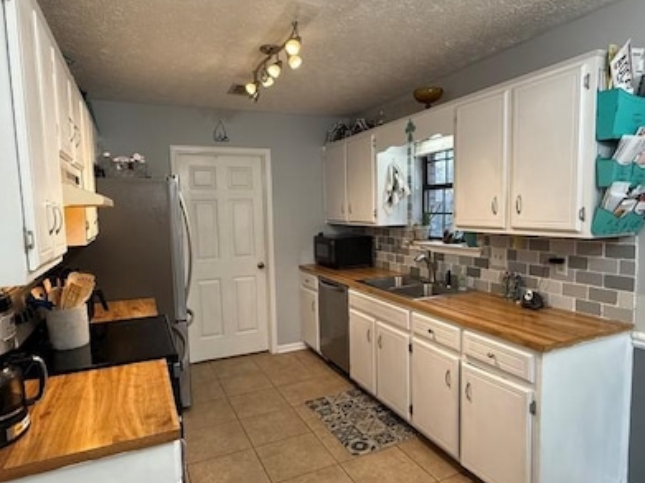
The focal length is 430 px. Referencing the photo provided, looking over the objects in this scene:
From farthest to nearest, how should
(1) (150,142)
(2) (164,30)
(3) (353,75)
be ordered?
(1) (150,142) > (3) (353,75) > (2) (164,30)

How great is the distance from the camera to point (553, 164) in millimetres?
2033

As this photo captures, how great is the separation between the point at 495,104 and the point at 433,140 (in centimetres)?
78

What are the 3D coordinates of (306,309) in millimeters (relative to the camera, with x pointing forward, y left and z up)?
(4373, 157, -697)

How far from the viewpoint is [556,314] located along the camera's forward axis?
225 centimetres

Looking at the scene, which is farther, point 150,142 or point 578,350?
point 150,142

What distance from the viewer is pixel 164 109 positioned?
12.7 feet

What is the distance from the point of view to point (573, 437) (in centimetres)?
192

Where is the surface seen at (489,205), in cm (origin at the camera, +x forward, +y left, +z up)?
(243, -96, 21)

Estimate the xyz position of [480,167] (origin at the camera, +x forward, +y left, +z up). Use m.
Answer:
(2.47, -0.93, 0.43)

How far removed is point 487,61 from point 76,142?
2438 millimetres

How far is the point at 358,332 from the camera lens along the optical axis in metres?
3.30

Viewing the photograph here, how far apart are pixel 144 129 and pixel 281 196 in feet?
4.45

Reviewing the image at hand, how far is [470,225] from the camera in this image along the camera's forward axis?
101 inches

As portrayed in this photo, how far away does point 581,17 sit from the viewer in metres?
2.19

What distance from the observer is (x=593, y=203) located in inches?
76.4

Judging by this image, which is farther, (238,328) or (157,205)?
(238,328)

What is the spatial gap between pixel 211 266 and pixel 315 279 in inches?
40.1

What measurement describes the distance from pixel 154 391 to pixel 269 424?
163cm

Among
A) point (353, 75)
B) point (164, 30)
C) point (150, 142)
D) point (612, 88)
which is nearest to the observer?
point (612, 88)

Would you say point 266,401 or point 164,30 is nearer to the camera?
point 164,30

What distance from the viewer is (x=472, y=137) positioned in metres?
2.51

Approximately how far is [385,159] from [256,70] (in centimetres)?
123
